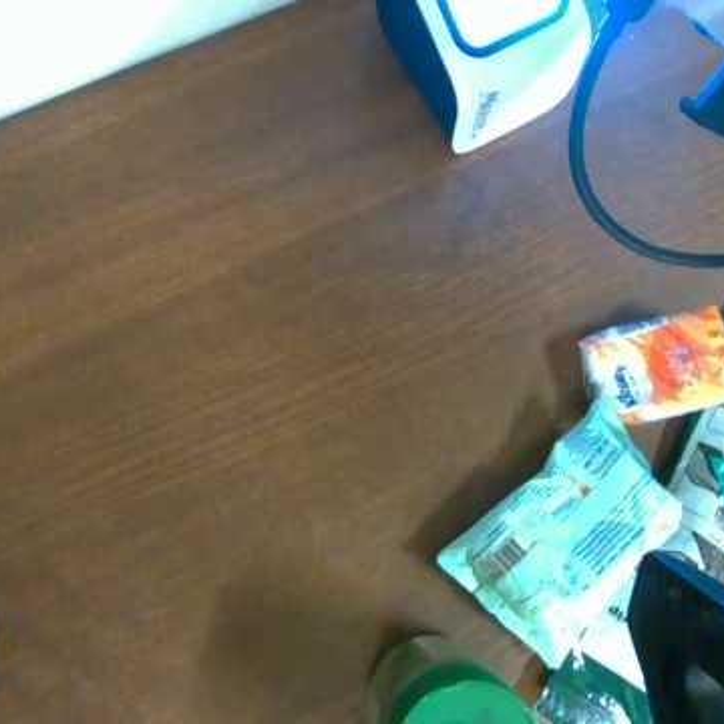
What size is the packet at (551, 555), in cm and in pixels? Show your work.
Actual size ≈ 11.1 cm
Edges: (493, 614), (644, 463)
Size in the image = sqrt((644 - 493)^2 + (614 - 463)^2) = 214 px
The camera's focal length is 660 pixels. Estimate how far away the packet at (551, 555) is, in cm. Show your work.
Depth = focal length * actual size / size in the image = 660 * 11.1 / 214 = 34.2 cm
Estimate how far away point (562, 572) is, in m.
0.337
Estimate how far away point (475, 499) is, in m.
0.372
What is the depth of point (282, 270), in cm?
39.4
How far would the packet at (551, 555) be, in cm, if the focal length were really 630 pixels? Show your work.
Depth = focal length * actual size / size in the image = 630 * 11.1 / 214 = 32.7 cm
